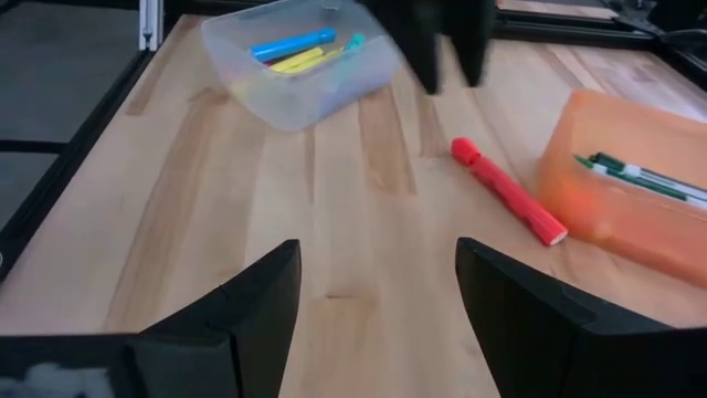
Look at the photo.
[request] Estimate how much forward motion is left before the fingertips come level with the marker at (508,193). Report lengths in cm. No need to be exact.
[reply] approximately 18 cm
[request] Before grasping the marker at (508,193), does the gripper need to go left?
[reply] nope
